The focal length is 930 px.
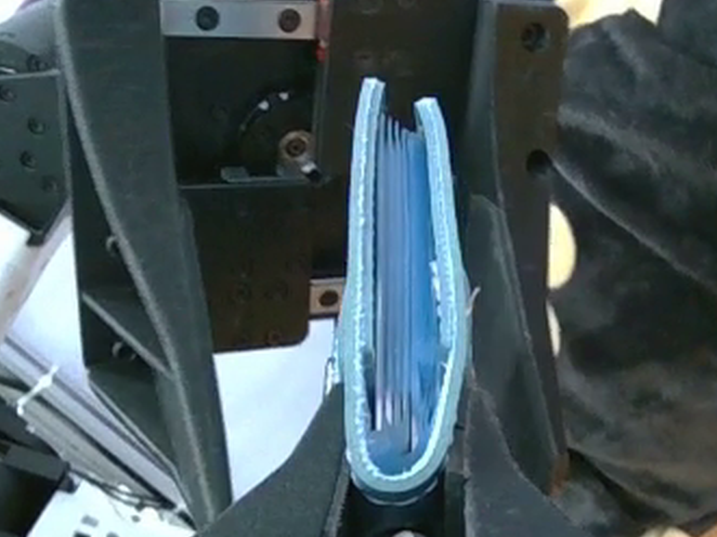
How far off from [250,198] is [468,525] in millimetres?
159

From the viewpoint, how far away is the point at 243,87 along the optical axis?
237mm

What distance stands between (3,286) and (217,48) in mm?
180

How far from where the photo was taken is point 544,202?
0.750 ft

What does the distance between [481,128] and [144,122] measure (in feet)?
0.26

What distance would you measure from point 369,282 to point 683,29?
1.372 feet

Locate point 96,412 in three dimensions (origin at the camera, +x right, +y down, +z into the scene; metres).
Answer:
(-0.216, 0.121, 0.804)

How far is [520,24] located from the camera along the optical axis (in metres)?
0.23

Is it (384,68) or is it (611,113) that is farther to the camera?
(611,113)

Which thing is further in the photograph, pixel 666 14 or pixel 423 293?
pixel 666 14

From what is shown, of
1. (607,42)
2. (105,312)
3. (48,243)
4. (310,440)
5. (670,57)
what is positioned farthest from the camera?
(607,42)

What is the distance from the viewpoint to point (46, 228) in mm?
344

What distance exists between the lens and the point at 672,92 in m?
0.47

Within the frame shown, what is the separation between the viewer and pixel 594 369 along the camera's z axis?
52.4 centimetres

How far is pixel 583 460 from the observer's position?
57.1cm

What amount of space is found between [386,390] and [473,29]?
0.466ft

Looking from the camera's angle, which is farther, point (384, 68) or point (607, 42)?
point (607, 42)

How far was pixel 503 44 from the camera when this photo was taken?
0.741 feet

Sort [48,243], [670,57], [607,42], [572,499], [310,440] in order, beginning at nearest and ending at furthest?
[310,440] → [48,243] → [670,57] → [607,42] → [572,499]

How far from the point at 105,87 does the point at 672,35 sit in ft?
1.22

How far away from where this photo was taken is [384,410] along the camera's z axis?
11.5 centimetres

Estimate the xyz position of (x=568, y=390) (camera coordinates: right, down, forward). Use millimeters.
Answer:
(125, 72, 540)

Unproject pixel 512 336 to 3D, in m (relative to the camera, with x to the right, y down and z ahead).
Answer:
(0.036, 0.016, 0.213)
